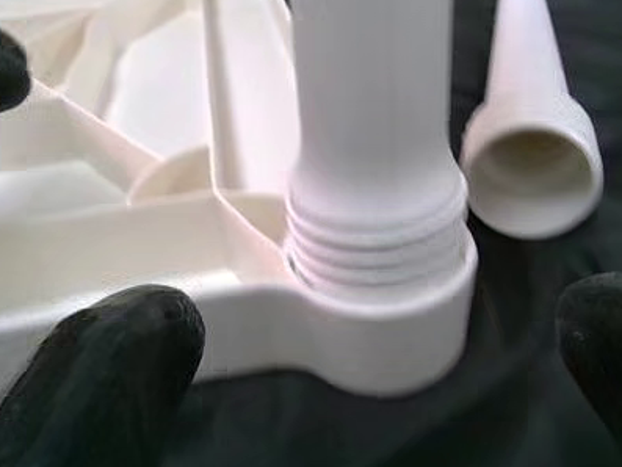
Q: Tell me the distance between the camera and the spot at pixel (425, 381). A rough figure will do. Use a full sentence.
A: The spot at pixel (425, 381) is at a depth of 7 in.
Q: how far away is the spot at pixel (93, 378) from the camera in this shot
A rough figure will do. Use a full sentence.
A: The range from the camera to the spot at pixel (93, 378) is 3 in.
Q: Compare the depth of the spot at pixel (405, 165) and the spot at pixel (593, 193). Which is farther? Use a full sentence.
A: Of the spot at pixel (405, 165) and the spot at pixel (593, 193), the one with the larger depth is the spot at pixel (593, 193).
Q: Give me the depth of the spot at pixel (309, 390). A rough figure will do. Use a full sentence.
A: The spot at pixel (309, 390) appears at a camera distance of 7 in.
Q: Say the depth of the spot at pixel (320, 466). A rough figure will do. Use a full sentence.
A: The distance between the lens and the spot at pixel (320, 466) is 6 in.
Q: does the spot at pixel (209, 419) sit further than 3.6 in away from the lens
Yes or no?
A: yes
